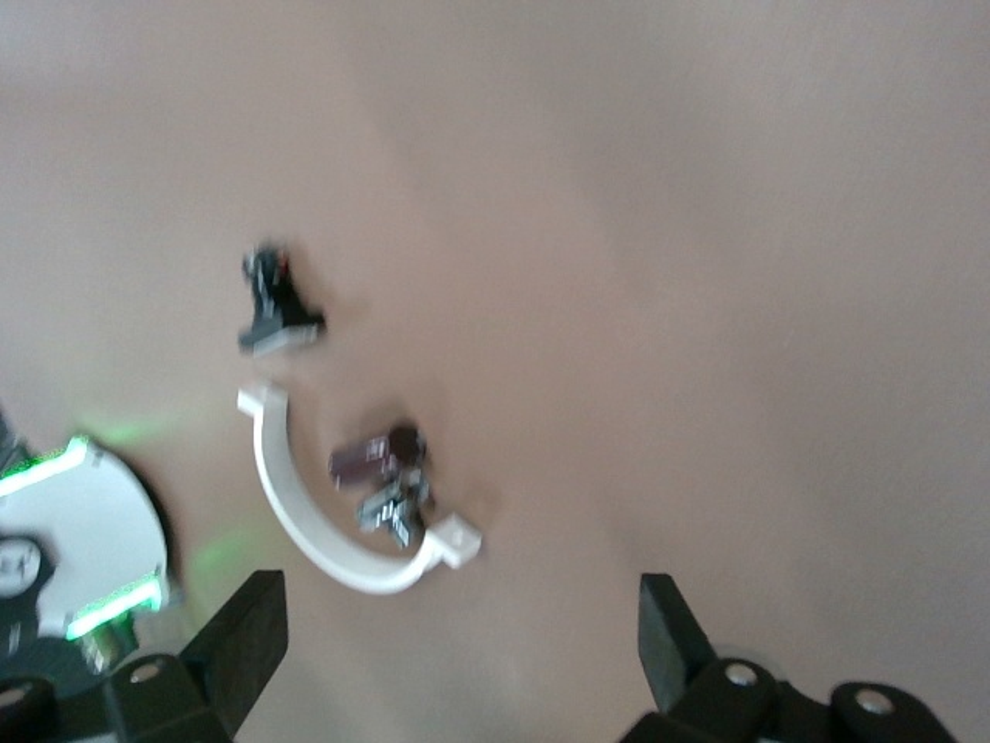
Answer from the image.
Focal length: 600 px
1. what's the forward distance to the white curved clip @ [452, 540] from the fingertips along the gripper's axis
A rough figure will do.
18 cm
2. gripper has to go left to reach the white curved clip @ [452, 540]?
yes
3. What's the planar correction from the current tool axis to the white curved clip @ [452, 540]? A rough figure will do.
left by 2 cm, then down by 5 cm
